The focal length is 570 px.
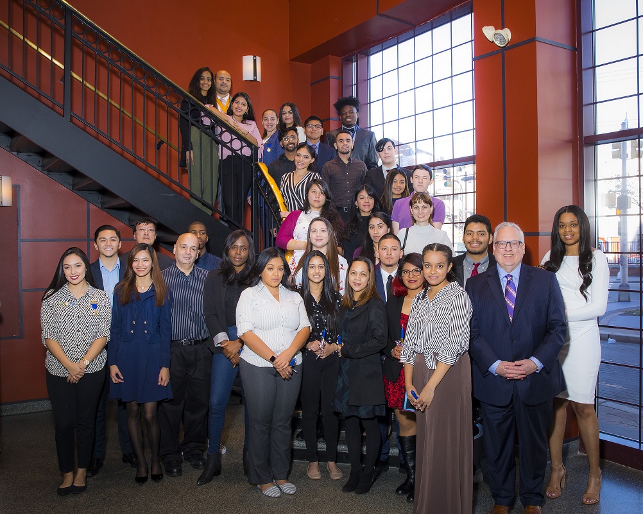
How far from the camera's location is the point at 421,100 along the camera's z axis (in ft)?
22.4

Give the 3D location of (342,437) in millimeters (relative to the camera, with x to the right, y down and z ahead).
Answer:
(166, 1398, 4351)

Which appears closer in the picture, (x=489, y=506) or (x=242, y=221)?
(x=489, y=506)

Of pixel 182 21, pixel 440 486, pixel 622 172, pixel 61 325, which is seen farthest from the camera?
pixel 182 21

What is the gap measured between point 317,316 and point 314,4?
17.7ft

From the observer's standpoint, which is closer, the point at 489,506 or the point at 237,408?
the point at 489,506

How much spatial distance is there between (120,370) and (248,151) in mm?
2806

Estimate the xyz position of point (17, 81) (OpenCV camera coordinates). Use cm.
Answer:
(-321, -185, 598)

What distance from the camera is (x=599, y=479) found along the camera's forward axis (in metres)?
3.56

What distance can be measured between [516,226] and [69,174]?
4422 mm

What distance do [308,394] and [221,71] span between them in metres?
3.94

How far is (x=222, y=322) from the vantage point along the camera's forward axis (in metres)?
3.90

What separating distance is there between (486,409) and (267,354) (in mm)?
1321

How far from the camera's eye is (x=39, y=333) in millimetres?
5709

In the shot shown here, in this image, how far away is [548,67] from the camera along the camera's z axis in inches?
186

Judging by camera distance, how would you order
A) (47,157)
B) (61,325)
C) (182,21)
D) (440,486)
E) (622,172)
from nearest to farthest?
(440,486) < (61,325) < (622,172) < (47,157) < (182,21)

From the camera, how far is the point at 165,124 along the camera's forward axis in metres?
6.91

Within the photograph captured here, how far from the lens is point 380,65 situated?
7510 millimetres

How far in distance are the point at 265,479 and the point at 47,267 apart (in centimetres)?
352

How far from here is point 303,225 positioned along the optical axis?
4.40m

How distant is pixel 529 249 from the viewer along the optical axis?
15.3 feet

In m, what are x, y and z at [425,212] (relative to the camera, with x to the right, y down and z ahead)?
(0.77, -0.33, 4.17)

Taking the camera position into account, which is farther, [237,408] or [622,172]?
[237,408]
